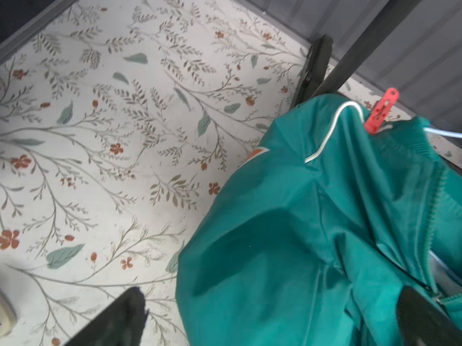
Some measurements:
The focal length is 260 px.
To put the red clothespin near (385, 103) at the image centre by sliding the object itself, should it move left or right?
left
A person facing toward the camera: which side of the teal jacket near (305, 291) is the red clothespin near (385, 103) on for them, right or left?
left
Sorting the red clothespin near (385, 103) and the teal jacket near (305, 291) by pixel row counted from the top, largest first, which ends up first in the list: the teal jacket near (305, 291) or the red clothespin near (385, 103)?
the teal jacket
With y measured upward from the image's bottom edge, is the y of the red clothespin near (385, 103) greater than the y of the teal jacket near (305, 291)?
yes
